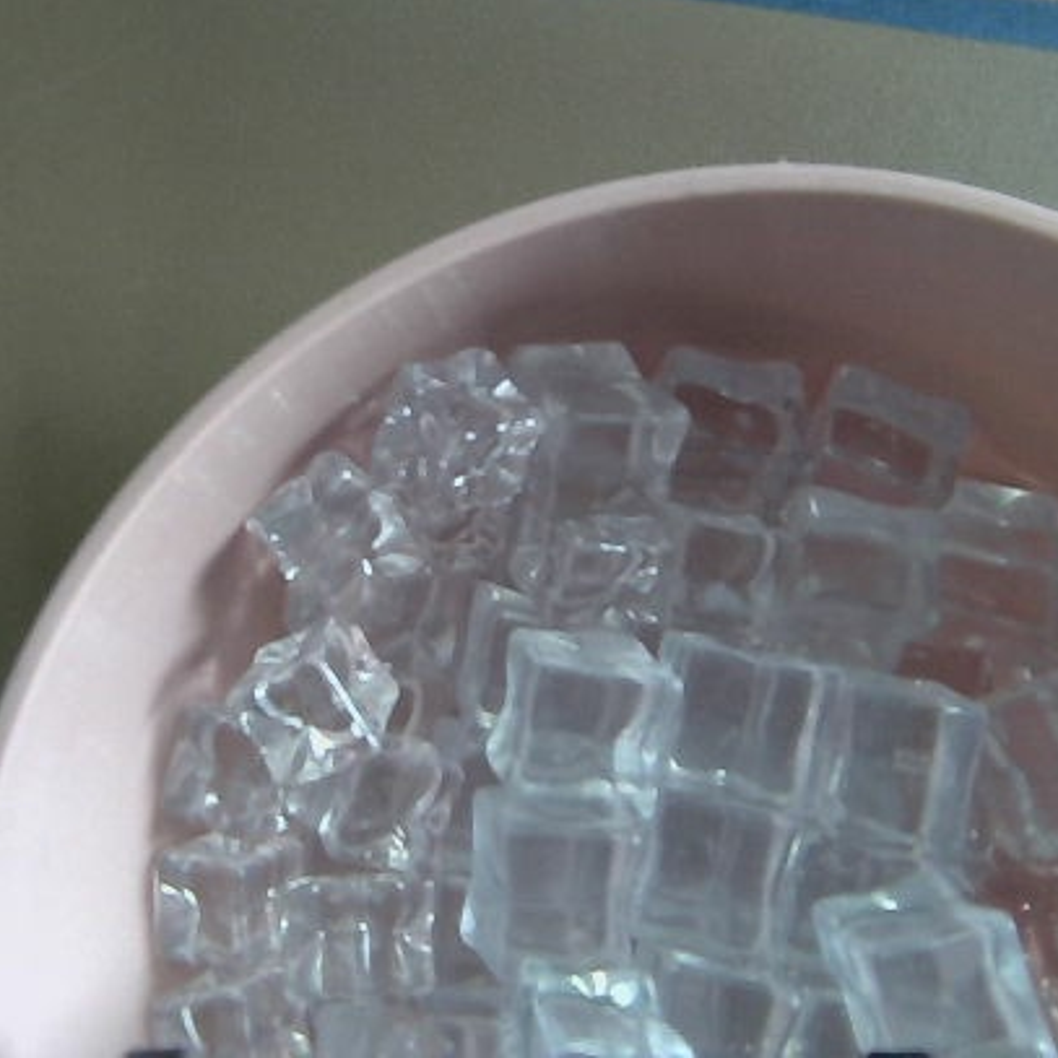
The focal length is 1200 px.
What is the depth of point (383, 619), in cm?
19.3
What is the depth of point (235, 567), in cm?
19.1
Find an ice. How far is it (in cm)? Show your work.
Position in the image: (885, 440)
Edge pixels: (811, 416), (955, 462)
Size in pixels = √((955 - 811)² + (462 - 416)²) = 151 px
Actual size ≈ 2.5 cm
Distance from the camera = focal length · actual size / size in pixels = 1200 · 2.5 / 151 = 19.9 cm
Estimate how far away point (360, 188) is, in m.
0.243
